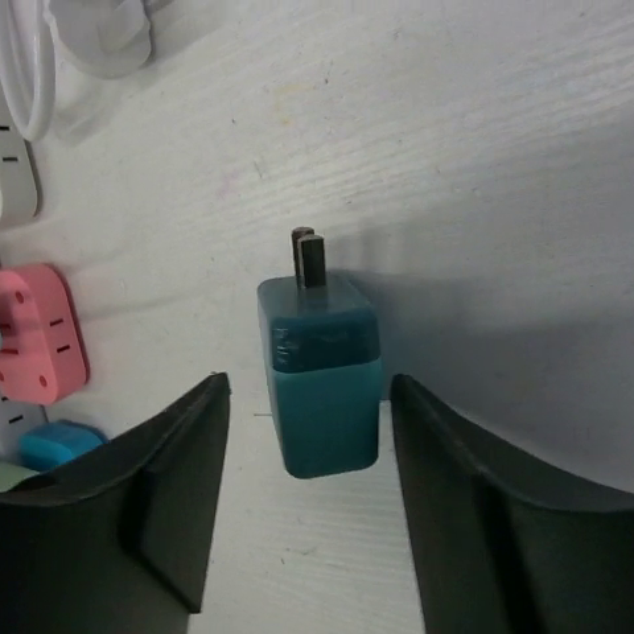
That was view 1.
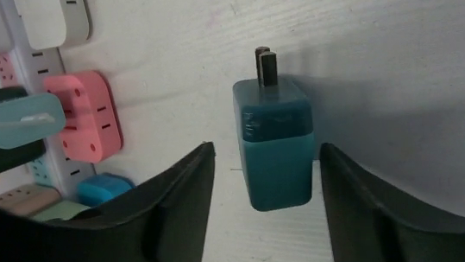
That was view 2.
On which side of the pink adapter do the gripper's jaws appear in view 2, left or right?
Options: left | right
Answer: right
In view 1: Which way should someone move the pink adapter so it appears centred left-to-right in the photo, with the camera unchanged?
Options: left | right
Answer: right
